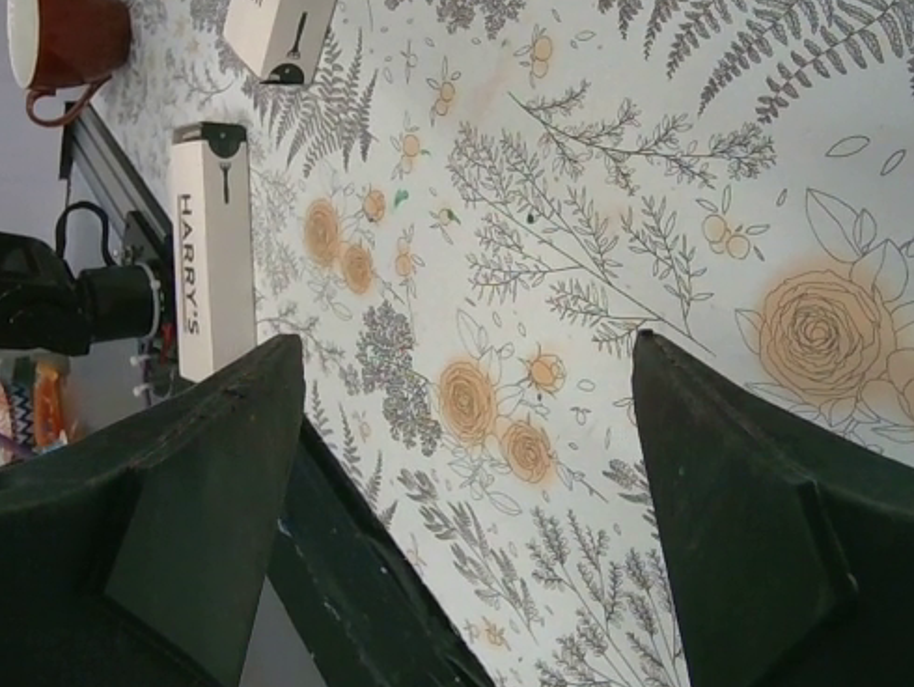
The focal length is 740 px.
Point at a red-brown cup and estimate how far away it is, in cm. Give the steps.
Location: (64, 25)
Edges: (8, 40), (131, 40)
Apparent size = 131 − 8 = 123 px
Actual size ≈ 10.7 cm
Depth = focal length × actual size ÷ apparent size = 740 × 10.7 ÷ 123 = 64.4 cm
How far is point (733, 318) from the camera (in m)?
0.245
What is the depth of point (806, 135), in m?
0.224
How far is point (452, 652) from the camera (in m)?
0.373
